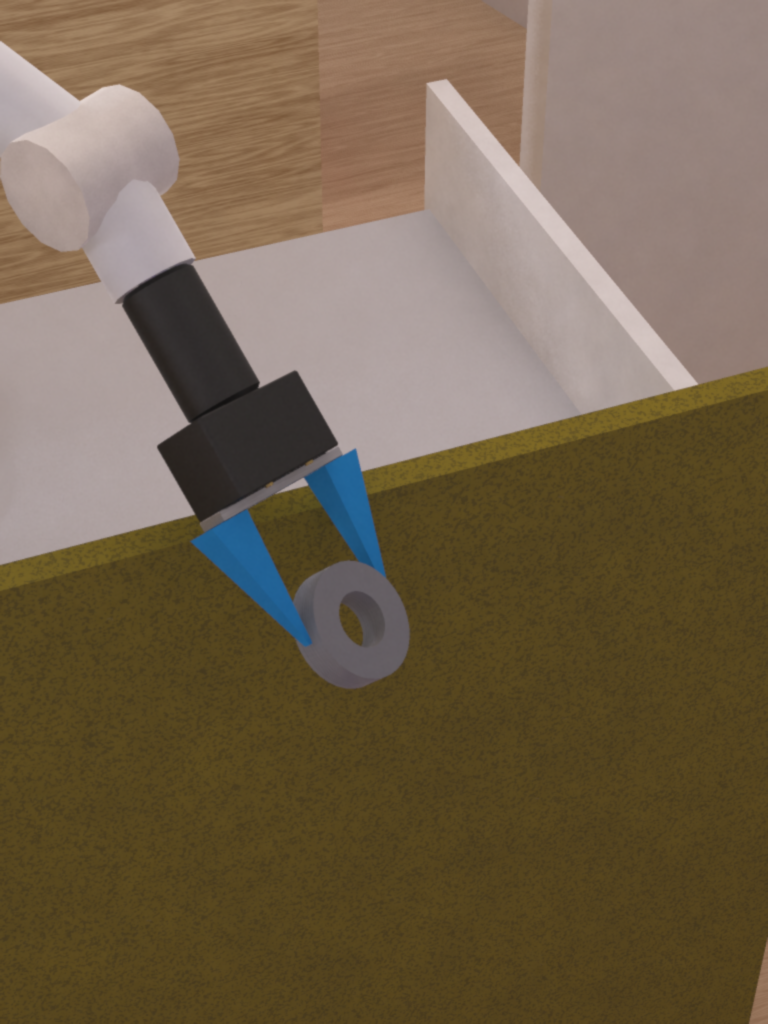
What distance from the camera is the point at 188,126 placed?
7.092 ft

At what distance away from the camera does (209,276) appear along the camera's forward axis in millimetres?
1813

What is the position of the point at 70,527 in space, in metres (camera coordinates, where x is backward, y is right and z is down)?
(-1.563, -0.246, 0.012)

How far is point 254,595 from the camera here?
104.8 cm

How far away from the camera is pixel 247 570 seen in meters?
1.038

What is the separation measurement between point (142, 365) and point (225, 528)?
2.314 ft

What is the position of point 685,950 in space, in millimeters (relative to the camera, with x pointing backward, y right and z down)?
(-1589, 240, 349)

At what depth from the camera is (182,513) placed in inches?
62.01

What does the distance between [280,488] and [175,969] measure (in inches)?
17.08

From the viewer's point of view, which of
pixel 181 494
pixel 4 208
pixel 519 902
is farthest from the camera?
pixel 4 208

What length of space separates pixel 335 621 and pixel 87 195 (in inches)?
10.16

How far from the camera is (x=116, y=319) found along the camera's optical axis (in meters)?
1.765

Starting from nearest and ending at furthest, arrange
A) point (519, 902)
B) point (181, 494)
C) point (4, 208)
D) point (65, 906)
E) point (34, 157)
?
point (34, 157) < point (65, 906) < point (519, 902) < point (181, 494) < point (4, 208)

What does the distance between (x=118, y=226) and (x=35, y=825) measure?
379 mm

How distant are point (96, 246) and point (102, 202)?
0.026 m

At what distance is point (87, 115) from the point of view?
1.053 metres

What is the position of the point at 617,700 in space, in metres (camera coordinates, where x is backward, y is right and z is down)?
(-1.343, 0.157, 0.127)

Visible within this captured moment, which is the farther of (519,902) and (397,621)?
(519,902)

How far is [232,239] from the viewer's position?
2279mm

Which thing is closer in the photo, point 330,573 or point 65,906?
point 330,573

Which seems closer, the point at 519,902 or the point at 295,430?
the point at 295,430

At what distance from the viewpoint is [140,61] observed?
6.855 feet

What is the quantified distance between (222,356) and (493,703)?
0.351 meters
